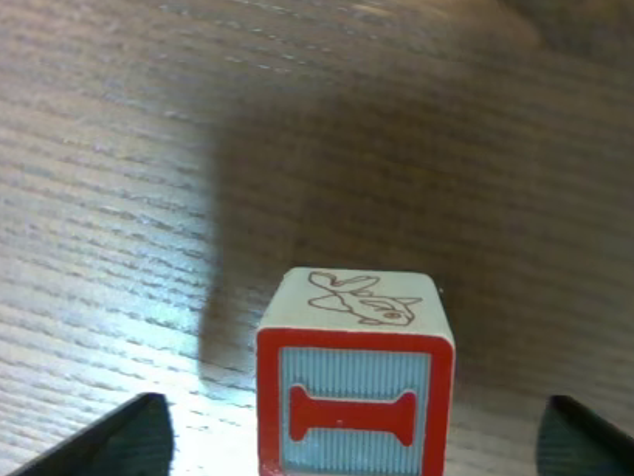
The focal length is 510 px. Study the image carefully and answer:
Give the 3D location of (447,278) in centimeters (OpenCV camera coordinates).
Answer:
(2.7, 0.8, 10.1)

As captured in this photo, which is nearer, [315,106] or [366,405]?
[366,405]

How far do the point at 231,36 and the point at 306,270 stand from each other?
0.05 metres

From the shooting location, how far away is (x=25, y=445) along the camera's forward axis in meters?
0.12

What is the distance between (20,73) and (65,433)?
0.08 metres

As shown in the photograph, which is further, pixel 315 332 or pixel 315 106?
pixel 315 106

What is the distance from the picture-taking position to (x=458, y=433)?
0.356 feet

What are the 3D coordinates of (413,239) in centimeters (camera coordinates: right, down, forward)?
(1.9, 0.0, 10.0)

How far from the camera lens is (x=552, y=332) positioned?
0.10 metres

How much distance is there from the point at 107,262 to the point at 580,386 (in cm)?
10.3

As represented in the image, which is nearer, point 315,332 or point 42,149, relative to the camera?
point 315,332

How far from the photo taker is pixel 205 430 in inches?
4.53

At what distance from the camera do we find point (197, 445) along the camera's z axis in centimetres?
11.6

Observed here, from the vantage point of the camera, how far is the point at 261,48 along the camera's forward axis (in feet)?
0.31

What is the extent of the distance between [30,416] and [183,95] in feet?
0.27

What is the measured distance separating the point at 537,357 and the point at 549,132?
46mm

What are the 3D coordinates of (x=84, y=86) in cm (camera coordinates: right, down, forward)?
(-4.5, -2.9, 10.0)

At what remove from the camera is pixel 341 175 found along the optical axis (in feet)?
0.32

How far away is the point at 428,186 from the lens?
0.319 ft

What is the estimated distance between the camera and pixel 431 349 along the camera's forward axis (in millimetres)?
72
